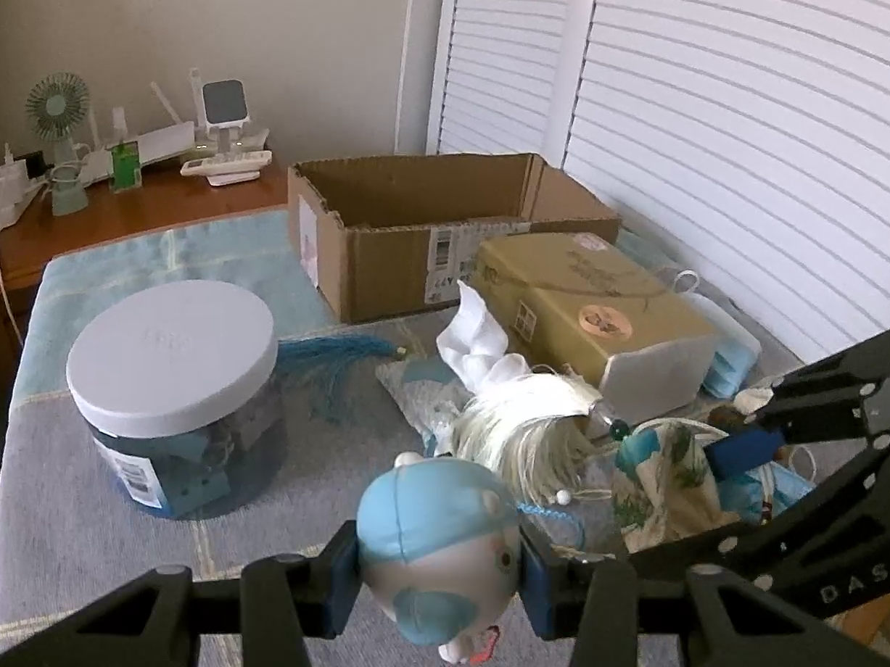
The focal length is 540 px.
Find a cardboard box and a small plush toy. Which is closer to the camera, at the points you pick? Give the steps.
Cardboard box: at (574, 303), depth ≈ 28.2 cm
Small plush toy: at (437, 522), depth ≈ 12.0 cm
Compare the depths: 12.0 < 28.2
Answer: small plush toy
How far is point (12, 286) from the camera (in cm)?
48.1
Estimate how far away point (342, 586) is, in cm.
11.0
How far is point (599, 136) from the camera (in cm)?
56.0
